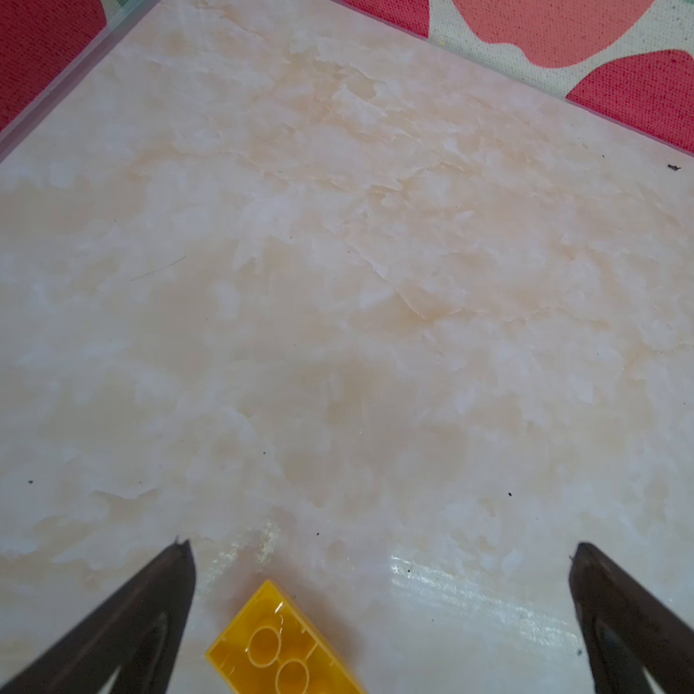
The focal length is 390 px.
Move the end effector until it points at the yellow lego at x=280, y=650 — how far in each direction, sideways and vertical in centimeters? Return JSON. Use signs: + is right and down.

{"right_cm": -4.0, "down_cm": 8.7}

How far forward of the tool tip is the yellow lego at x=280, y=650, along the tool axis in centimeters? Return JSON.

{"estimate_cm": 2.7}

